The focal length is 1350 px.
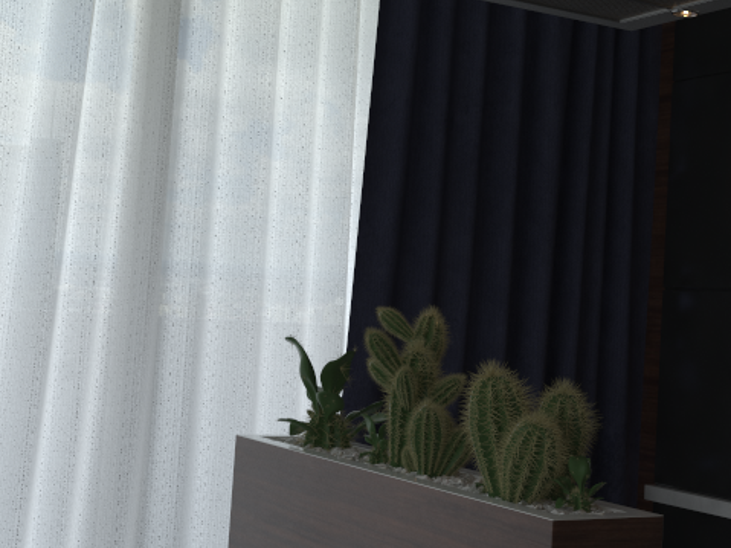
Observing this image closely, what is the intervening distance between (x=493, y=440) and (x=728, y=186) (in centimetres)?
200

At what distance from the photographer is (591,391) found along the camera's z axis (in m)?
3.77

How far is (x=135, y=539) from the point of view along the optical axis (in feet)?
10.7

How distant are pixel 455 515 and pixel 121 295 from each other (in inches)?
61.9

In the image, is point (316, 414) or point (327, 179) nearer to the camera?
point (316, 414)

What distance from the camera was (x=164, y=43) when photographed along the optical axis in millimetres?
3242

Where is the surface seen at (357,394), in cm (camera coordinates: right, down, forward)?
(-2, 30, 344)

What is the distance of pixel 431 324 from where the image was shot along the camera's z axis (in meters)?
2.22

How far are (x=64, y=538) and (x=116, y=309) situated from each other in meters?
0.53

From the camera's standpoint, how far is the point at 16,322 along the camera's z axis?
3141mm

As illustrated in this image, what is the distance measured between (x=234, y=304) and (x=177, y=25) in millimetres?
686

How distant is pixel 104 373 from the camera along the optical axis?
3250 mm

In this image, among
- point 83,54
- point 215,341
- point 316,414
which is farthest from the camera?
point 215,341

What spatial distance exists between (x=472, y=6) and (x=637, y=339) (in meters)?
1.08

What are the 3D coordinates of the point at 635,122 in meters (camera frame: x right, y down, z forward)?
(0.78, -0.44, 3.82)

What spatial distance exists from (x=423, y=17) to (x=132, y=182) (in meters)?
0.90

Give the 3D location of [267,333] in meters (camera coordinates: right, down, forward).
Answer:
(-0.24, 0.15, 3.44)

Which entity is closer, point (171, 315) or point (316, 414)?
point (316, 414)

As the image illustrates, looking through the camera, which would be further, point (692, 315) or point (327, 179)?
point (692, 315)

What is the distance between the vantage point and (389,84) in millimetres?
3483

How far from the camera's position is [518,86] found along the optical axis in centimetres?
362

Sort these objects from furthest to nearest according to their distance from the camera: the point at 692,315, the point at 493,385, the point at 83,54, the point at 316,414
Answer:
the point at 692,315, the point at 83,54, the point at 316,414, the point at 493,385

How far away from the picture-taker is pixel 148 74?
10.7ft
